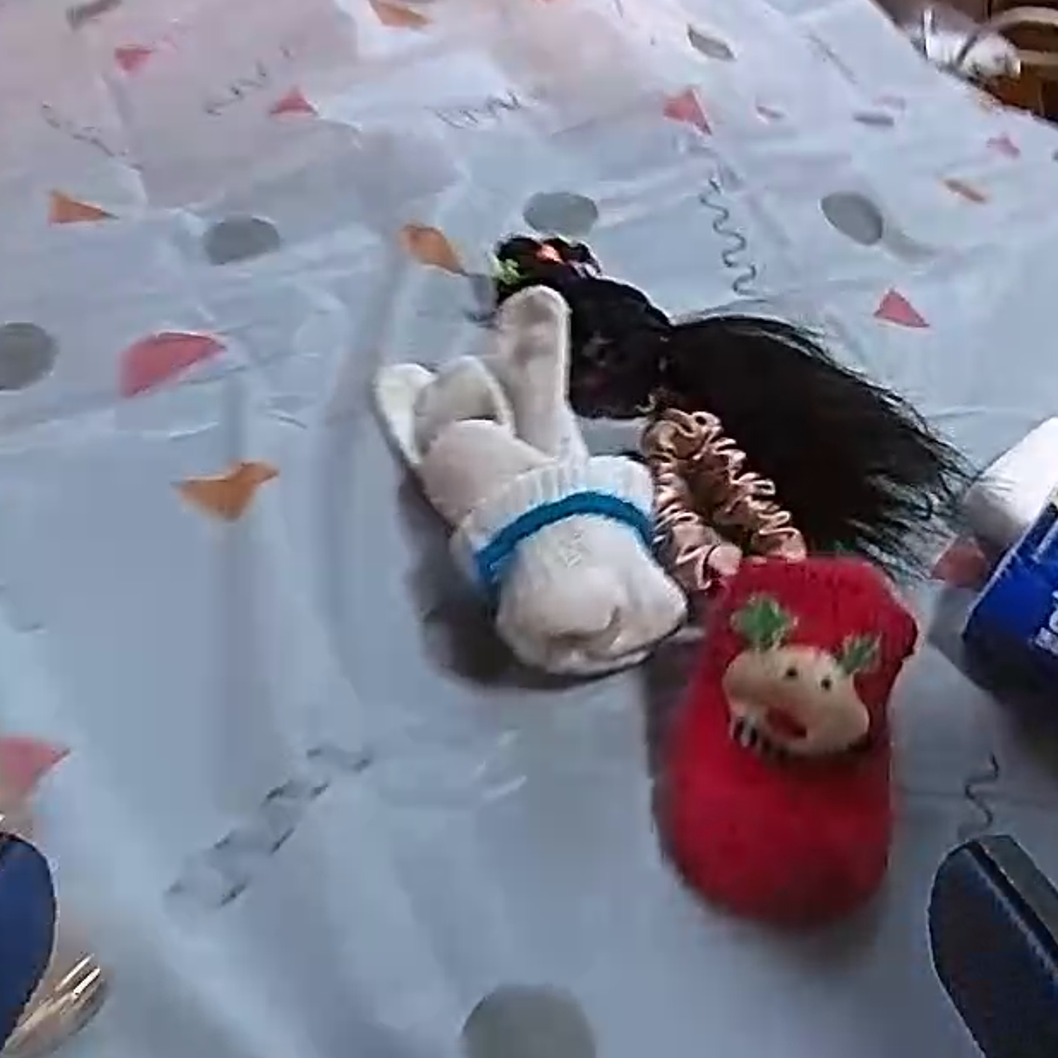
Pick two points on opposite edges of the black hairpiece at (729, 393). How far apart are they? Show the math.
Actual size ≈ 18.0 cm
Endpoints: (498, 257), (948, 522)
Size in the image = √((948 - 498)² + (522 - 257)²) = 522 px
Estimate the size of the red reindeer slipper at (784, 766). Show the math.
Actual size ≈ 9.0 cm
Endpoints: (765, 920), (811, 557)
Size in the image = √((811 - 765)² + (920 - 557)²) = 366 px
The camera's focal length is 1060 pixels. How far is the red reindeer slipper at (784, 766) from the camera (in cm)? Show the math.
Depth = focal length × actual size / size in the image = 1060 × 9.0 / 366 = 26.1 cm
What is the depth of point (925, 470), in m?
0.321
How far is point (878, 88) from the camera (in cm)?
58.1
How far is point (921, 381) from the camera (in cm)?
38.4
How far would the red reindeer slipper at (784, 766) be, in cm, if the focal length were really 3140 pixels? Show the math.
Depth = focal length × actual size / size in the image = 3140 × 9.0 / 366 = 77.2 cm
